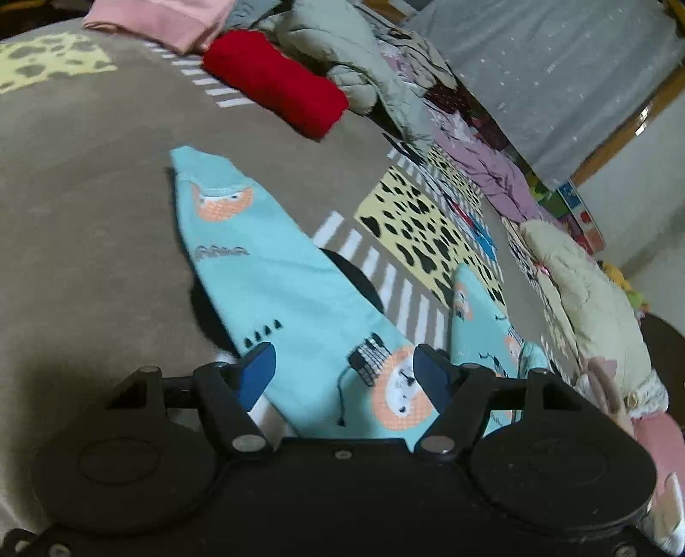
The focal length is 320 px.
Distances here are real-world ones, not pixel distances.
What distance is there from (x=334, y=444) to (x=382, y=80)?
672mm

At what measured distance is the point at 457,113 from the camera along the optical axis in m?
1.12

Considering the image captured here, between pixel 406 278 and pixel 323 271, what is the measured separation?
0.13 m

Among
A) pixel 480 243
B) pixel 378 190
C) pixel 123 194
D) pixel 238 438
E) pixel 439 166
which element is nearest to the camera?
pixel 238 438

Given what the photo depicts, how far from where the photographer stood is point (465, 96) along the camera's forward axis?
1321 millimetres

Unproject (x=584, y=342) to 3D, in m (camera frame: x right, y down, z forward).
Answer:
(0.755, 0.213, 0.776)

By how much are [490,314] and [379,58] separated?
1.884 feet

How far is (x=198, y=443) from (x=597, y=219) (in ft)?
6.71

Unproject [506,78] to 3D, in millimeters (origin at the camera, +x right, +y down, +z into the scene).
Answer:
(786, -957, 1184)

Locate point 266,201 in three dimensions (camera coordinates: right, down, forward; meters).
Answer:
(-0.054, -0.052, 0.215)

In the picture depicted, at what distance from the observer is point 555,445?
2.05 inches

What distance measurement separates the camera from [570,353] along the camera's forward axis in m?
0.75

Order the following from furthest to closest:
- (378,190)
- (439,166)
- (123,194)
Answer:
1. (439,166)
2. (378,190)
3. (123,194)

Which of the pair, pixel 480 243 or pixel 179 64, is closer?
pixel 179 64

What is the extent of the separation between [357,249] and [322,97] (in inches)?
8.81

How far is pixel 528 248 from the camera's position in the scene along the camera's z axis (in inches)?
41.51

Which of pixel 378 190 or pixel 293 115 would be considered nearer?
pixel 293 115

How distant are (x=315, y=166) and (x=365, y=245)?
106 mm

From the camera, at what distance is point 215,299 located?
0.15 meters

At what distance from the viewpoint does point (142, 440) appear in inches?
2.08

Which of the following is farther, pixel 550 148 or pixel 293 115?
pixel 550 148

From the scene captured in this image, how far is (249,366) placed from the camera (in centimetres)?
10.3

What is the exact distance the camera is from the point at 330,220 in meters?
0.28
